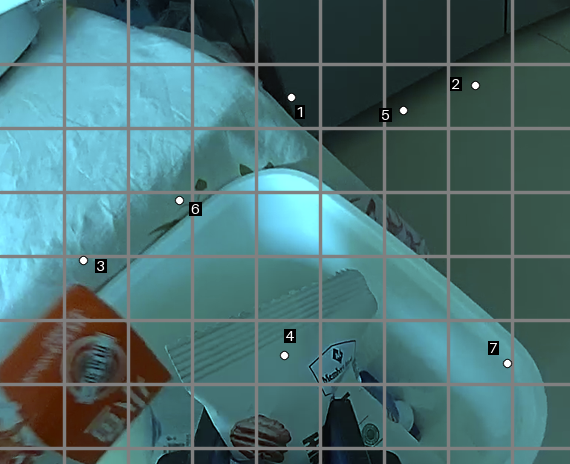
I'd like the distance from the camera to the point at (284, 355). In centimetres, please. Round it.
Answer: 11 centimetres
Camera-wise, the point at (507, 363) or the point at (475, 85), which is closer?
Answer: the point at (507, 363)
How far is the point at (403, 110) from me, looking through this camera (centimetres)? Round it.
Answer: 64 centimetres
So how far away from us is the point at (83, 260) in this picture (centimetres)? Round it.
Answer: 23 centimetres
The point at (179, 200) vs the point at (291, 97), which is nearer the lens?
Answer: the point at (179, 200)
